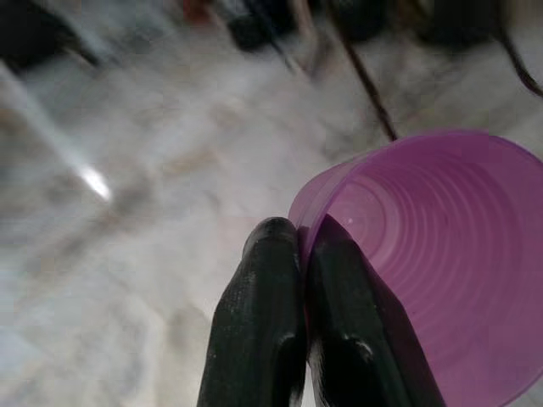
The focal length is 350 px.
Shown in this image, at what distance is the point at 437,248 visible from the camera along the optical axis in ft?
0.462

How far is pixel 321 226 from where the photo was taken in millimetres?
77

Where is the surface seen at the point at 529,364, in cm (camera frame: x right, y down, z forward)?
(7.5, 4.8, 10.3)

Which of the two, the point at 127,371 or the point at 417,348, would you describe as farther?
the point at 127,371

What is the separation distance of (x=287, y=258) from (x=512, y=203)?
8.8 centimetres

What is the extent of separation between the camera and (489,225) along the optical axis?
121mm

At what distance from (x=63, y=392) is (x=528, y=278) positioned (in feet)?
3.725

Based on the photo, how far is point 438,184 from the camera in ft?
0.418

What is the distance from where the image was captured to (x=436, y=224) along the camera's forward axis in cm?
13.9

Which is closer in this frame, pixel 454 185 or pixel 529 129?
pixel 454 185

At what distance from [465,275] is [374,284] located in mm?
87

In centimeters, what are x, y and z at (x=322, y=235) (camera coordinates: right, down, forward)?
(1.0, 0.7, 7.4)

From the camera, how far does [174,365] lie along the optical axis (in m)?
0.884

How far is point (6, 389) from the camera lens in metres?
0.970

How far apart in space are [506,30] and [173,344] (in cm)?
120.0

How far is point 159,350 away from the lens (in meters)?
0.915

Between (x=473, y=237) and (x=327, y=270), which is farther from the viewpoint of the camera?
(x=473, y=237)

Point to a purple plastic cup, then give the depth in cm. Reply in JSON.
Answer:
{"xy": [440, 263], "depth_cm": 13.9}
